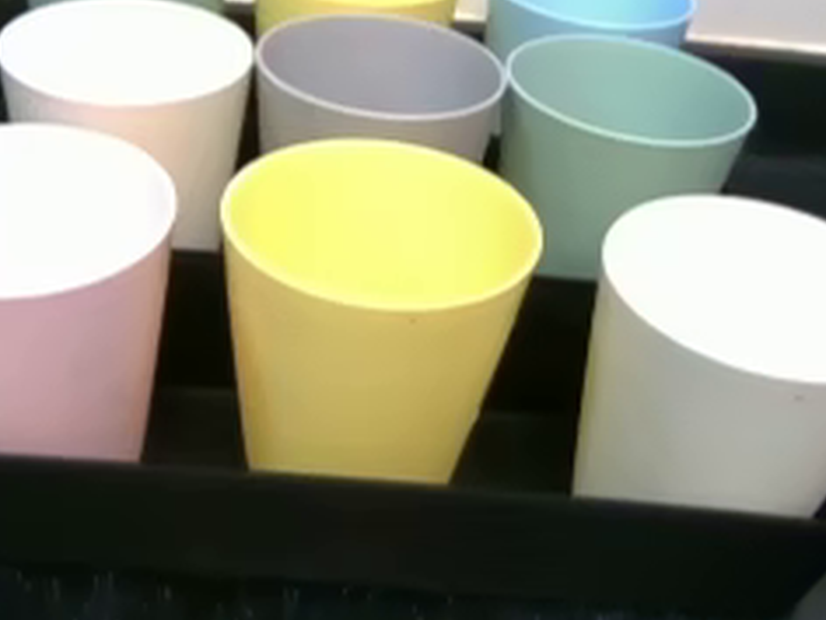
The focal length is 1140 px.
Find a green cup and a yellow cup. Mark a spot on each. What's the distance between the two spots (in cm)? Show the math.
Green cup: at (635, 148), depth ≈ 31.9 cm
Yellow cup: at (386, 236), depth ≈ 30.7 cm
Gap in the image plane ≈ 7.5 cm
Depth gap = 31.9 - 30.7 = 1.2 cm
Distance = √(gap in the image plane² + depth gap²) = √(7.5² + 1.2²) = 7.6 cm
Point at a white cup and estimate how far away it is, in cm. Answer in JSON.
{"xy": [757, 317], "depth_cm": 29.6}
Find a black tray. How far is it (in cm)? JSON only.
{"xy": [176, 513], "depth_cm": 27.4}
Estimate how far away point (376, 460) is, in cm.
27.7
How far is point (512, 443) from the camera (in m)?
0.344
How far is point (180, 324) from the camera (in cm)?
33.8
